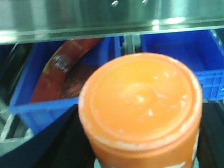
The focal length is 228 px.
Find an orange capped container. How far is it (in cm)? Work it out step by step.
Location: (140, 100)
Endpoints: (78, 113), (201, 113)
Size in pixels = 201 - 78 = 123 px
Actual size ~ 4.7 cm
Distance from the camera = focal length * actual size / size in pixels = 228 * 4.7 / 123 = 8.7 cm
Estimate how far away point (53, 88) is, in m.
0.85
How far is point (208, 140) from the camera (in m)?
0.08
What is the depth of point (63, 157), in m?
0.08
